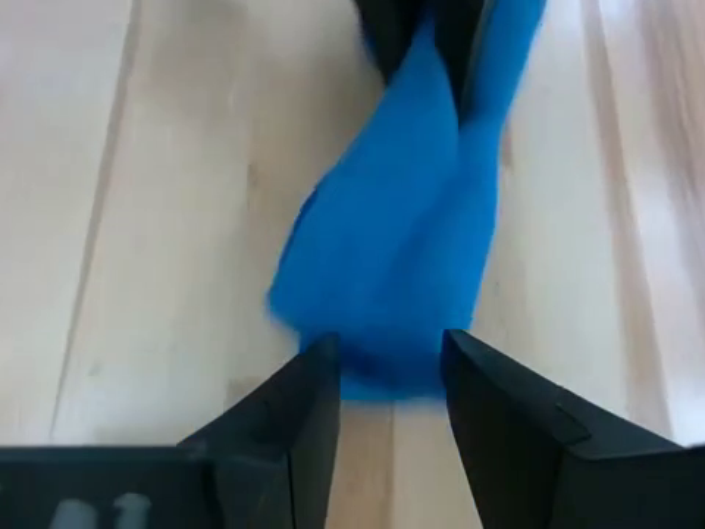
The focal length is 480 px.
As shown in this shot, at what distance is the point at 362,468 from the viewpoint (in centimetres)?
12.7

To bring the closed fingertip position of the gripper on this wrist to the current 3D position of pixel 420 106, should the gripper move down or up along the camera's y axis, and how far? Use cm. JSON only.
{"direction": "up", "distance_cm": 6.5}

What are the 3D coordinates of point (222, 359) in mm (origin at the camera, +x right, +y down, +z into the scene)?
(-36, 26, 129)

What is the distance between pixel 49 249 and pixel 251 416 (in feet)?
0.326

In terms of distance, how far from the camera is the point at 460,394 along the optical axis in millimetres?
92

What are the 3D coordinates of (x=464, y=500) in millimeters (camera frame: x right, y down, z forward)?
(32, 66, 133)

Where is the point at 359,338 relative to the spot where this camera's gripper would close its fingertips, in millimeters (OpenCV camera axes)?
(-7, -2, 5)

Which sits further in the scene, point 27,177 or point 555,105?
point 555,105

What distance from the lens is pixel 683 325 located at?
0.164m

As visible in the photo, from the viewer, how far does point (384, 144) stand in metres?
0.132

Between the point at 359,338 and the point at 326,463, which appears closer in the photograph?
the point at 326,463

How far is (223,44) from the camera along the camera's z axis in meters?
0.159

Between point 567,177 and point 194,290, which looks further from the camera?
point 567,177

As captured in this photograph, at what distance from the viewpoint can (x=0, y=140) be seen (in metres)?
0.137

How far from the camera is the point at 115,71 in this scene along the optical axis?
0.490 ft

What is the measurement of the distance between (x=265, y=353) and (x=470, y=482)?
0.066 metres

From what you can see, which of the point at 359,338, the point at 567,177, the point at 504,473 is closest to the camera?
the point at 504,473

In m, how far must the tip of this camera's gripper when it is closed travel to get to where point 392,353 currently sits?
0.006

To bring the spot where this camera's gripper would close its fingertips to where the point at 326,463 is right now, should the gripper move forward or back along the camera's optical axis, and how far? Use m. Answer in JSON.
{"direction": "back", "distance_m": 0.027}

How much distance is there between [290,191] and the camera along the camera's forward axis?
0.147m

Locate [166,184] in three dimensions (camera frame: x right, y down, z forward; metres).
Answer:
(-0.056, -0.024, 0.141)

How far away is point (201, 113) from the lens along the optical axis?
150 mm

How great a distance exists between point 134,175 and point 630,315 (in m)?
0.167

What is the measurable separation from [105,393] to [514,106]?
0.163 metres

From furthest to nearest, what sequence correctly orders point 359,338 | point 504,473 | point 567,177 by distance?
point 567,177, point 359,338, point 504,473

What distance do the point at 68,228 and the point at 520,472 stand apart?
13.0 cm

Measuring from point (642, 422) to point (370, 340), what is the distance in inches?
3.95
